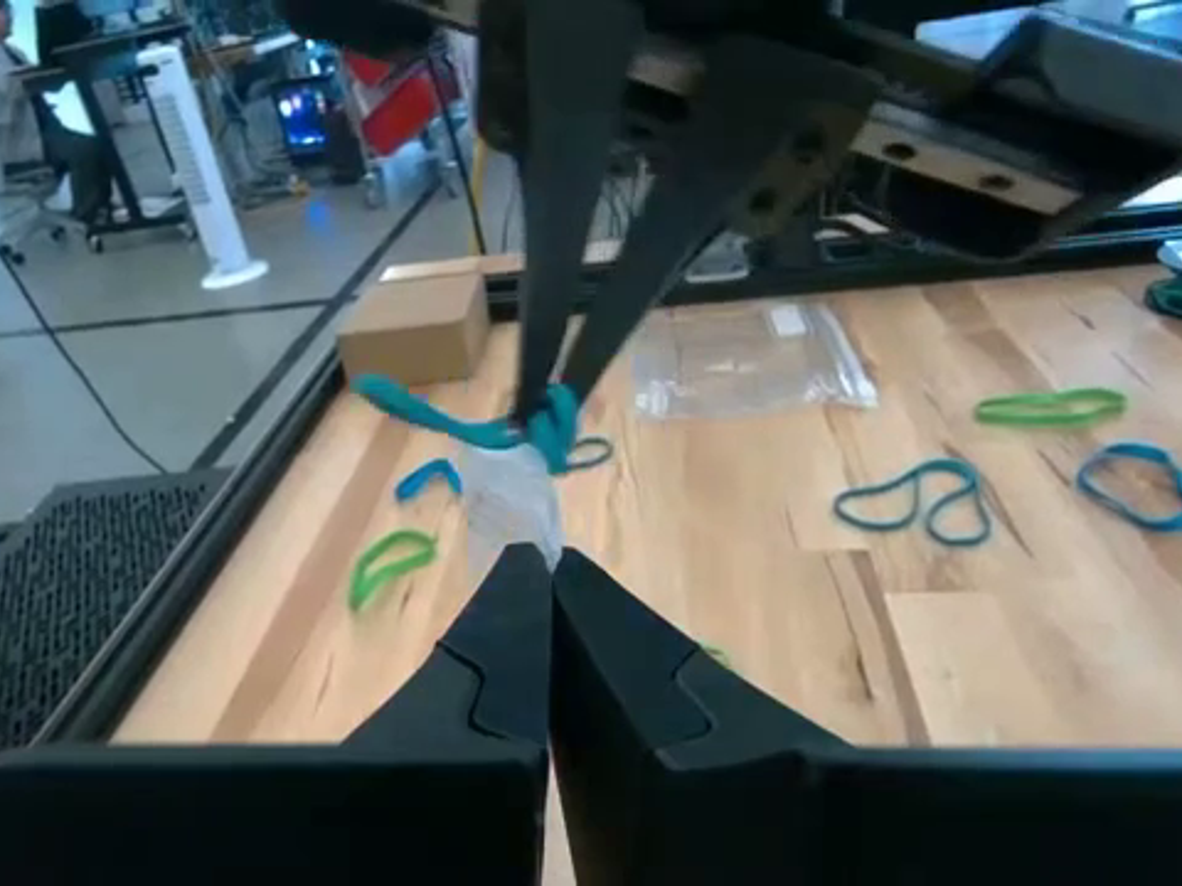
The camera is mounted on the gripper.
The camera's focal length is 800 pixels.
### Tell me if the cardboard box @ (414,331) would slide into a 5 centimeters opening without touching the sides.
No.

